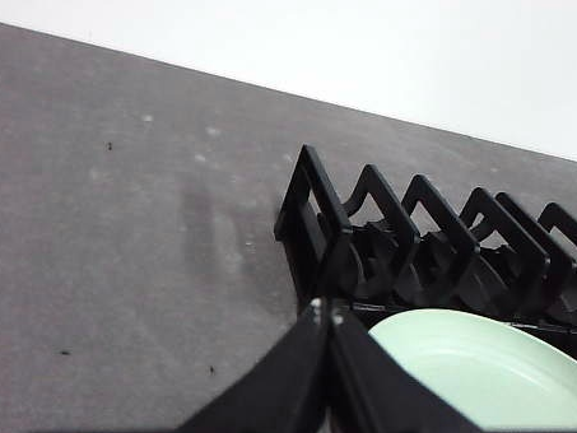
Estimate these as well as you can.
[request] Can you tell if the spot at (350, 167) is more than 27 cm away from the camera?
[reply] yes
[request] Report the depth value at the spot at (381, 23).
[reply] 75.3 cm
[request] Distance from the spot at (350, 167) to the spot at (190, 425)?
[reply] 54.0 cm
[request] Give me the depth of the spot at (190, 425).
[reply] 8.3 cm
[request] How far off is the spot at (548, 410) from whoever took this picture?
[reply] 35.8 cm
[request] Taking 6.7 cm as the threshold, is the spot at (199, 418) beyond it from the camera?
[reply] yes
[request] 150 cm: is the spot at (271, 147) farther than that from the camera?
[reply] no
